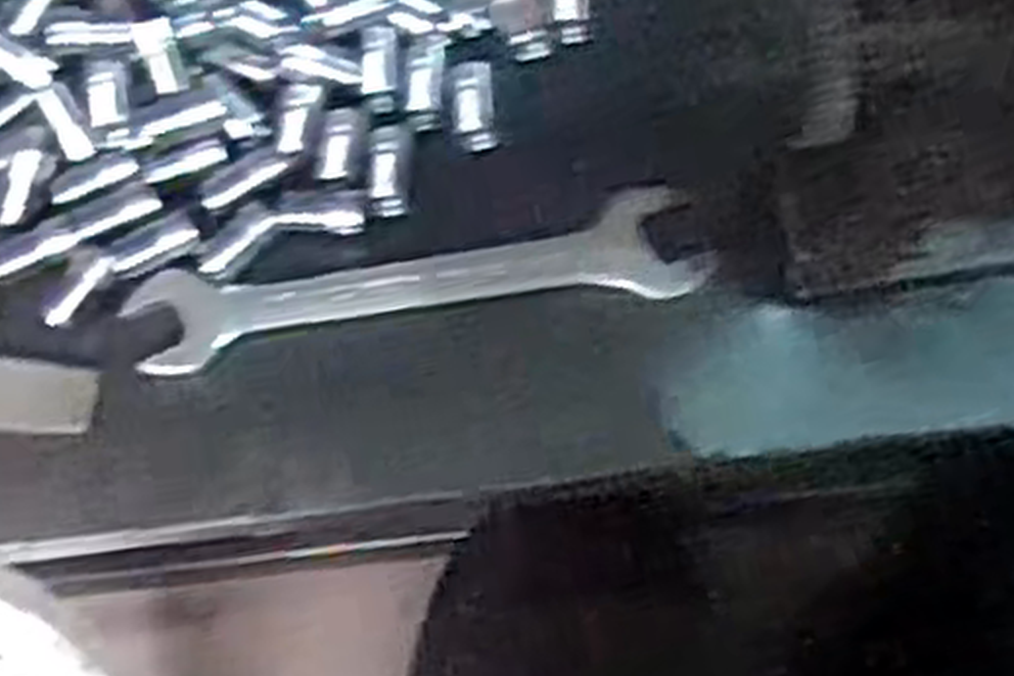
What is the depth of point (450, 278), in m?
0.421
